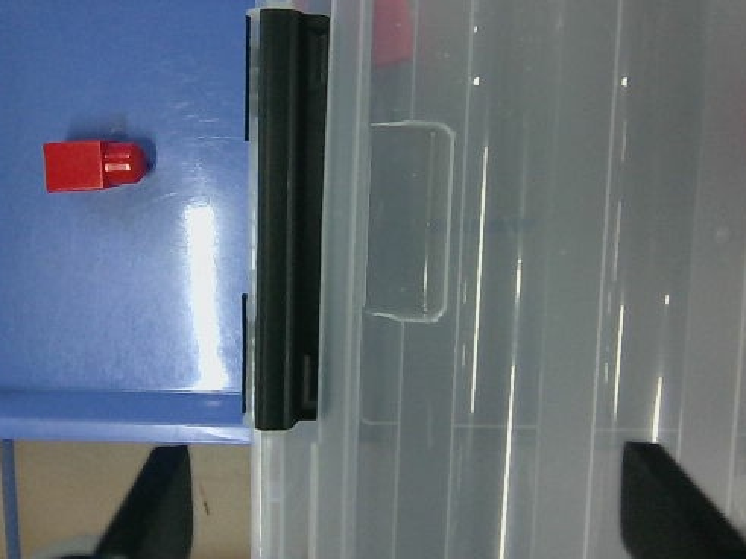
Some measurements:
How much further along its pointing direction must the tool tip go to reach the level of the latch (centimetres)? Roughly is fine.
14
How far is the tray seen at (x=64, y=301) displaced sideways from the gripper fingers (centimetres)? Roughly is fine. Count left as positive.
+21
Check the wrist cam and decide if the hand goes up or down to aim at the latch.
up
Would moving the gripper 10 centimeters in its pointing direction leave it still before the tray?
Yes
